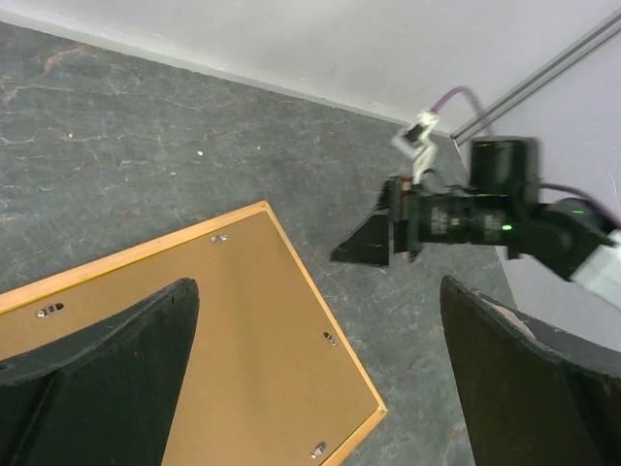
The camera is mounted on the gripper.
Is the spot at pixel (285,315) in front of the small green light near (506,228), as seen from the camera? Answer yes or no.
no
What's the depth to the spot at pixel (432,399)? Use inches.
24.8 in
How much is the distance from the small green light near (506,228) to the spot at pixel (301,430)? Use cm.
32.8 cm
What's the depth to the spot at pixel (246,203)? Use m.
0.598 m
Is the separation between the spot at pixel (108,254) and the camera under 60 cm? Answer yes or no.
yes
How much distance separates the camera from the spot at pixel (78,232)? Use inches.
18.2 in
